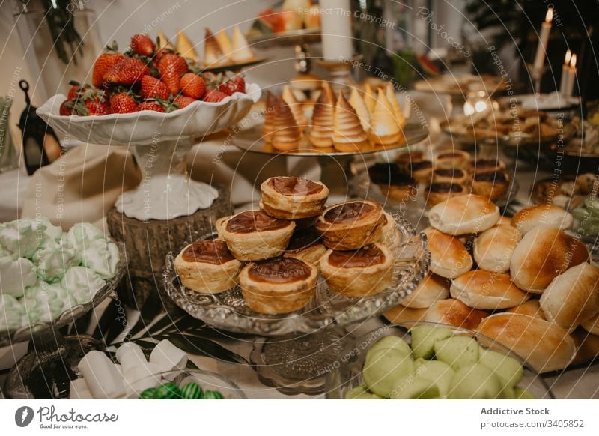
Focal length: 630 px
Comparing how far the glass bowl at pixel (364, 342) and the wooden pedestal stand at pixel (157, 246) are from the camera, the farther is the wooden pedestal stand.
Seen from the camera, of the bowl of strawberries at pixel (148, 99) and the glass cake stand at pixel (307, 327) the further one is the bowl of strawberries.
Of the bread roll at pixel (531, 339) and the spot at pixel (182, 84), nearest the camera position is the bread roll at pixel (531, 339).
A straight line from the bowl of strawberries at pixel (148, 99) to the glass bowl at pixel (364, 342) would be 0.346 m long.
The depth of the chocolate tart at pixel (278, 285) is 0.589 m.
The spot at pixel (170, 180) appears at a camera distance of 0.776 m.
